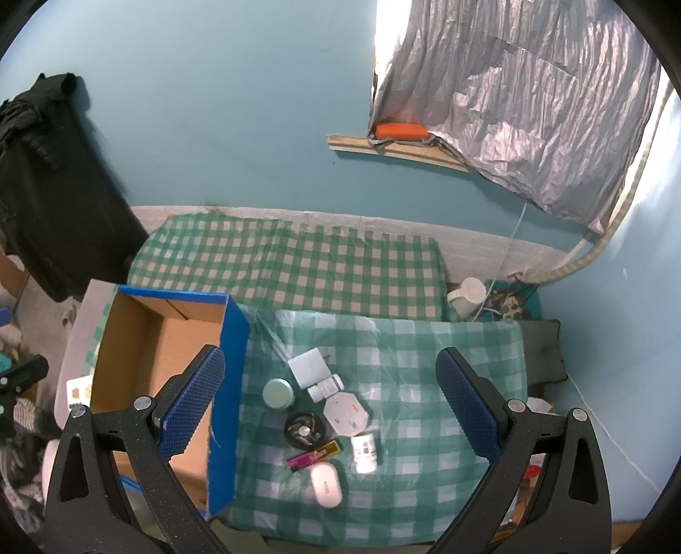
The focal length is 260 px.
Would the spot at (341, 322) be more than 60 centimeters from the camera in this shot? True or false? false
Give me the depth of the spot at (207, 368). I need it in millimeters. About 94 millimeters from the camera.
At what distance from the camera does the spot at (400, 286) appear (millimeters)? Somewhere near 840 millimeters.
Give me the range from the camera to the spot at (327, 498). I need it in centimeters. It's about 26.2 centimeters away.
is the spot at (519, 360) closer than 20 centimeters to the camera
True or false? false
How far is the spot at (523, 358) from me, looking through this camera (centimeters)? 36.6 centimeters or so.
